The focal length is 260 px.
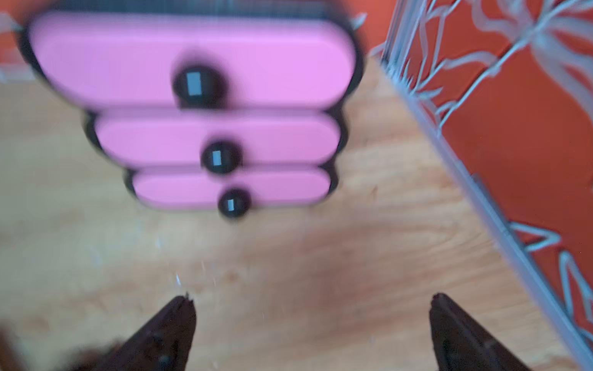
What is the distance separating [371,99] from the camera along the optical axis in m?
0.391

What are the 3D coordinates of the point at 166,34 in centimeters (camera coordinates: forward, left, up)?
(13.9, 7.1, 7.8)

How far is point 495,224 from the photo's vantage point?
13.12 inches

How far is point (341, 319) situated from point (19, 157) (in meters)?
0.391

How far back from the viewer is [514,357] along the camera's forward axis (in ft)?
0.217

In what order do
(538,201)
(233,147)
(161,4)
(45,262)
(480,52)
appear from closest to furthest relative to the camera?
(161,4)
(233,147)
(45,262)
(538,201)
(480,52)

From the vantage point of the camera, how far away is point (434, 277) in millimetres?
244

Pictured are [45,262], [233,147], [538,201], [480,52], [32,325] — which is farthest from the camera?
[480,52]

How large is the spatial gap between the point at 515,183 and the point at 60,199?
510mm

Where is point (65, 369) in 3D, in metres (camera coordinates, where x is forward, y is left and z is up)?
(0.204, 0.163, -0.121)

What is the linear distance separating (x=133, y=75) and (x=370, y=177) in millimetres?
247

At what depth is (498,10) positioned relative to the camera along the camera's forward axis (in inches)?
10.81

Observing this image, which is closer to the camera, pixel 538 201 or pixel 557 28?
pixel 557 28

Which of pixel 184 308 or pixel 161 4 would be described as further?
pixel 161 4

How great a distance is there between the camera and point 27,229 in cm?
26.4

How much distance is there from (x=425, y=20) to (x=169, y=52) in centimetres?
42.8

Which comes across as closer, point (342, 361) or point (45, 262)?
point (342, 361)

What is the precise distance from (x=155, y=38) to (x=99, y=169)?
22.8cm

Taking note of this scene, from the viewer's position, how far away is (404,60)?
481 mm

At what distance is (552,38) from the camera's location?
0.229 metres

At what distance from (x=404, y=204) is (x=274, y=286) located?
0.163m

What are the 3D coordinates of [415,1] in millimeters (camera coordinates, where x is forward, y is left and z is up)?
(407, -204, 294)

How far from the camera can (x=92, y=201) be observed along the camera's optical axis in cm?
28.2
